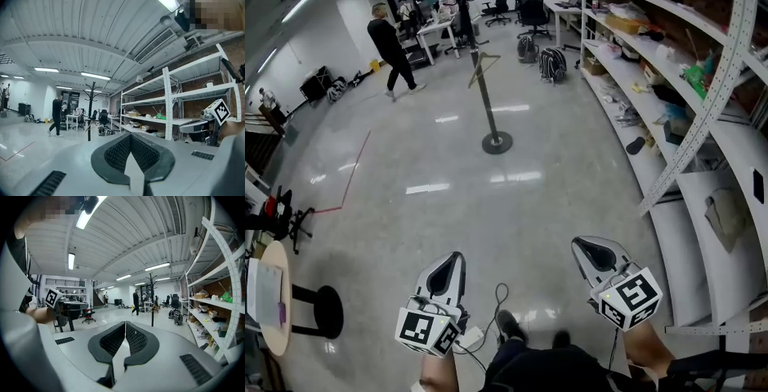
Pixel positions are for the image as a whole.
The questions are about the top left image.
**Which of these is closer to the viewer: pixel (x=148, y=88) or the rack near (x=90, y=113)?**
Going with the rack near (x=90, y=113).

**From the viewpoint of this shot, is pixel (x=102, y=107) under 50 feet away? Reply YES or NO.**
YES

**Report the depth value at pixel (x=184, y=102). Use feet.**
It's about 4.0 feet away.

**the camera and pixel (x=183, y=104) more than 3 feet apart? Reply YES or NO.**
YES

**depth of pixel (x=113, y=133)
Use feet.**
Somewhere near 8.2 feet.

**How far does pixel (x=142, y=105) lie from the point of view of this shot? Use feet.**
That's 8.5 feet.

